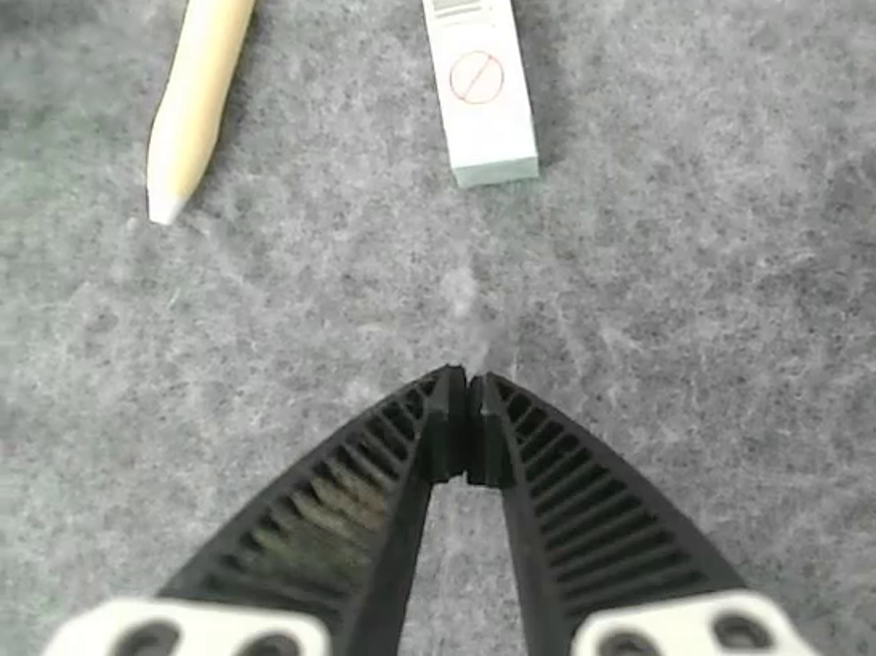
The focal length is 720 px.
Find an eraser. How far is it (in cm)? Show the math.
Location: (468, 40)
Endpoints: (430, 39), (515, 25)
Span in pixels = sqrt((515 - 430)**2 + (39 - 25)**2) = 86 px
Physical span ~ 1.6 cm
Distance = focal length * physical span / span in pixels = 720 * 1.6 / 86 = 13.4 cm
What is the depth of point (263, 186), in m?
0.143
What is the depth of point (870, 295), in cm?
13.8
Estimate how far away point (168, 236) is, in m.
0.143
